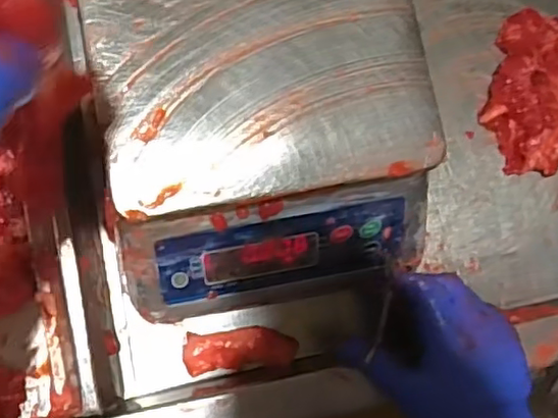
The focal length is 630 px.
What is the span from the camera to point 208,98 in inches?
16.03

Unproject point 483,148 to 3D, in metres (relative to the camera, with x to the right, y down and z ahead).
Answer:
(0.173, -0.053, 0.565)

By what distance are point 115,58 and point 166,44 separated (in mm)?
35

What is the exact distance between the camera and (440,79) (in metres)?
0.565

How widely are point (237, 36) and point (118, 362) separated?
268 mm

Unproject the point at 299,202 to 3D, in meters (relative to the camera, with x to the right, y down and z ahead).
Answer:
(0.012, -0.005, 0.441)

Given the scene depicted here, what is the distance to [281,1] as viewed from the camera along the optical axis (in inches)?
16.75

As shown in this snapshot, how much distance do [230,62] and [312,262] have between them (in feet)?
0.525

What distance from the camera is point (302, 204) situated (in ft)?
1.451

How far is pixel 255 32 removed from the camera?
41.8 centimetres

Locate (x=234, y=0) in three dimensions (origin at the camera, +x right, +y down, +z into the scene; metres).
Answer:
(-0.032, -0.140, 0.418)

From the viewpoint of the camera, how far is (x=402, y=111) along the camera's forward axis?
16.87 inches

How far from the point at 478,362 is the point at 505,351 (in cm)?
3.2

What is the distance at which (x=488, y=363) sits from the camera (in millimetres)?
455

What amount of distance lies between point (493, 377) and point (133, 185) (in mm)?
279

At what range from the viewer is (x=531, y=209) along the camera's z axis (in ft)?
1.862

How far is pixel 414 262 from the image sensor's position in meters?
0.496
